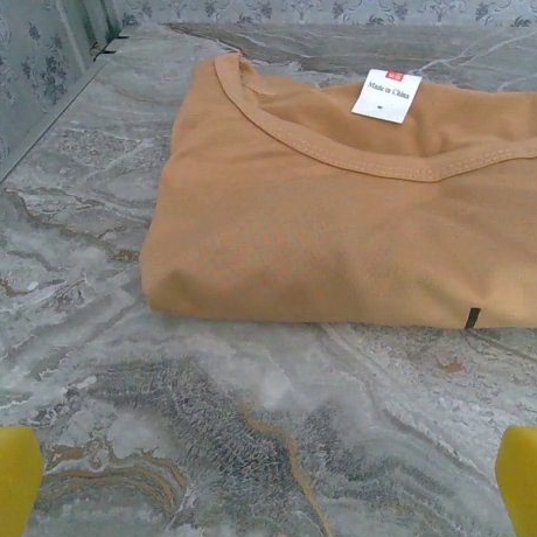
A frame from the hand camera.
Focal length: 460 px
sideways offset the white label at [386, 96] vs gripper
Right: 5.8 centimeters

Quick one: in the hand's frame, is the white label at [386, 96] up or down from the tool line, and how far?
Up: 5.7 centimeters

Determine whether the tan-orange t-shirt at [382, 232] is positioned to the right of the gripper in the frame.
Yes

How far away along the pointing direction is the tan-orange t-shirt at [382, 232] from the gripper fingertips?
9.4 centimeters

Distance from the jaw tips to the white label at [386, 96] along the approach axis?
17.1 centimeters

